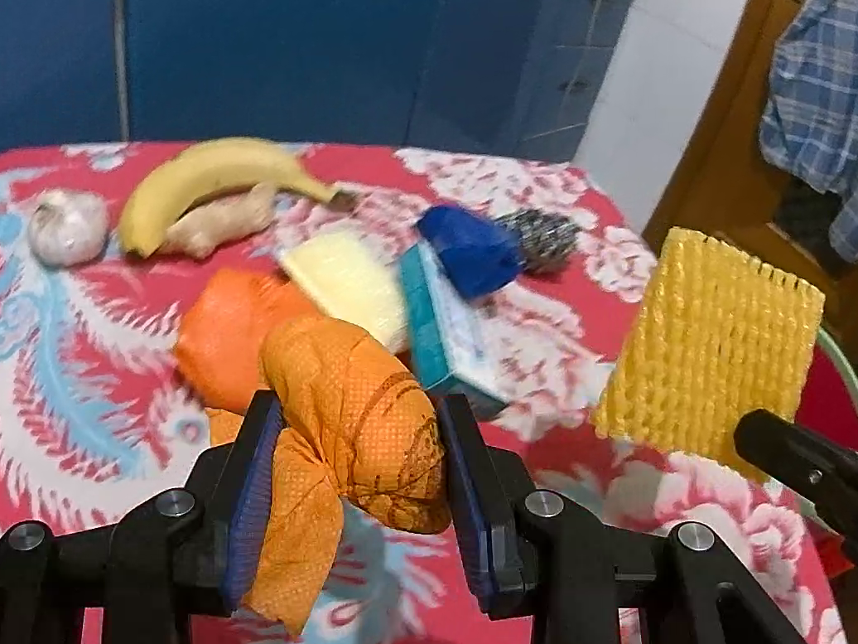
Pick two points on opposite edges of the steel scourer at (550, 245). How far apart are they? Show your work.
Real size ≈ 4.6 cm
Opposite edges: (529, 208), (563, 268)
Size in pixels = √((563 - 529)² + (268 - 208)²) = 69 px
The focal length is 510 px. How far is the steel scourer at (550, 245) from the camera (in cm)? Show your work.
Depth = focal length × real size / size in pixels = 510 × 4.6 / 69 = 34.0 cm
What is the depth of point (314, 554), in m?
0.097
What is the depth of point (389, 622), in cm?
16.8
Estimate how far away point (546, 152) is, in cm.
124.8
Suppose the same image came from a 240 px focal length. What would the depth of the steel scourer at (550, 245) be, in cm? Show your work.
Depth = focal length × real size / size in pixels = 240 × 4.6 / 69 = 16.0 cm
